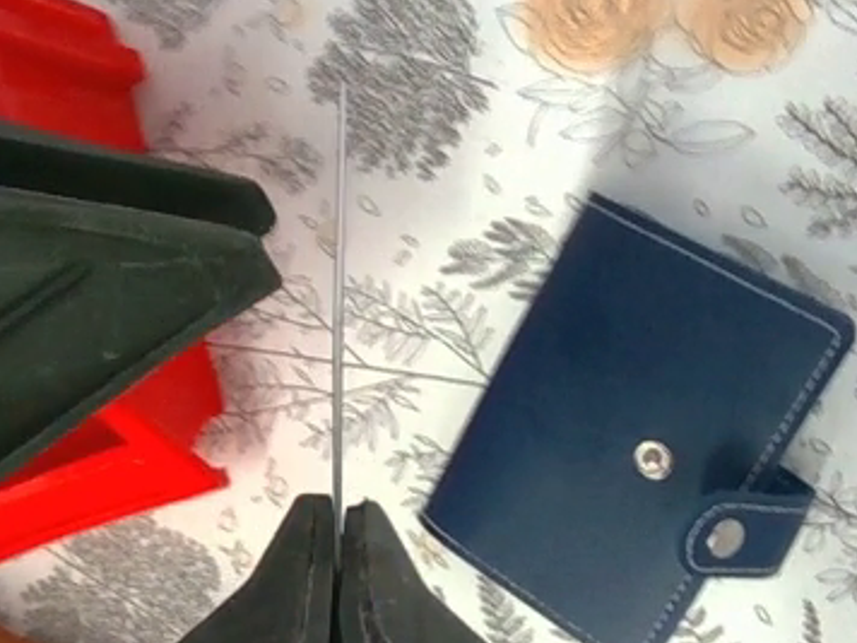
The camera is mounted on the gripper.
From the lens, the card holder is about eleven inches away.
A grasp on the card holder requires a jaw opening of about three inches.
